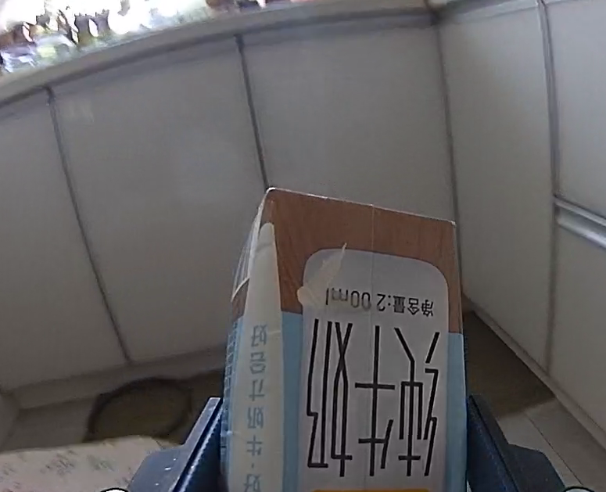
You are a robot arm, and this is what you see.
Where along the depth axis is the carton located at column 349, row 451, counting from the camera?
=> The carton located at column 349, row 451 sits about 8.3 cm away.
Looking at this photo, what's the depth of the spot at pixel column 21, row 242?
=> Roughly 92.8 cm.
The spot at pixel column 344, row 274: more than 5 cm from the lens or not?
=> Yes.
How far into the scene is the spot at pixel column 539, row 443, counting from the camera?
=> I'd estimate 70.0 cm.
